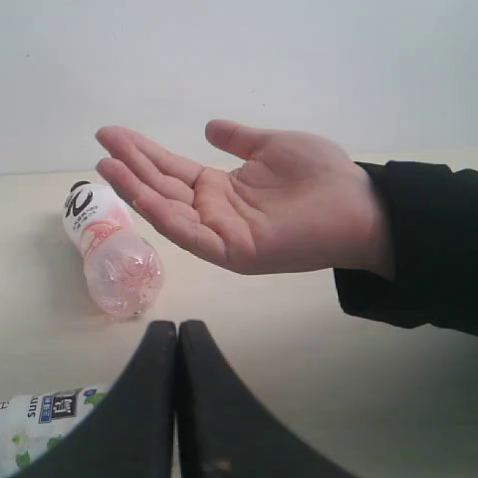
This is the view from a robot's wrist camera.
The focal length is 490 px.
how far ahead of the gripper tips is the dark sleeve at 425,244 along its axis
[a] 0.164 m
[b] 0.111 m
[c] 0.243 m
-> b
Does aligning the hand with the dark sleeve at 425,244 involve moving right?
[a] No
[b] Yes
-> b
